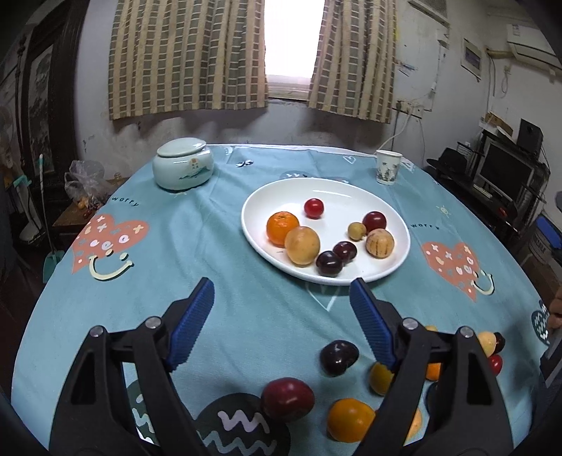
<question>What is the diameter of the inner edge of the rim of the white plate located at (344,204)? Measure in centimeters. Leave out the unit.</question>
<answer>24.2</answer>
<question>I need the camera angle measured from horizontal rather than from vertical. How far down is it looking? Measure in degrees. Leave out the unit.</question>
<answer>38</answer>
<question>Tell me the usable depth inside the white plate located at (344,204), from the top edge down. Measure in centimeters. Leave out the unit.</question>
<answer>3.0</answer>
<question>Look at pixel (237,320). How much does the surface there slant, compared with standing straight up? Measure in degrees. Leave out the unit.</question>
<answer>90</answer>
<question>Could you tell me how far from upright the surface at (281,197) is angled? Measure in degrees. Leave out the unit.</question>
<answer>60</answer>
